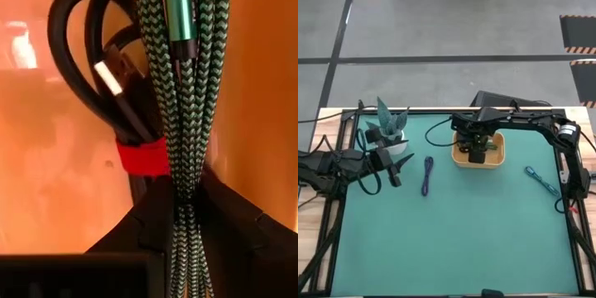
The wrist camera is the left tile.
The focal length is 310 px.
Seen from the camera, the spot at (x=286, y=222) lies at a depth of 102mm.
As far as I can tell, the spot at (x=183, y=161) is 88mm from the camera.
A straight line from the spot at (x=224, y=36) to the spot at (x=144, y=198) would be 48mm long.
Of the spot at (x=224, y=36) and the spot at (x=141, y=119), the lower depth value goes to the spot at (x=224, y=36).
The distance between the lens and the spot at (x=163, y=26) is 76mm.
The z-distance from the camera to the spot at (x=144, y=198) is 86mm.
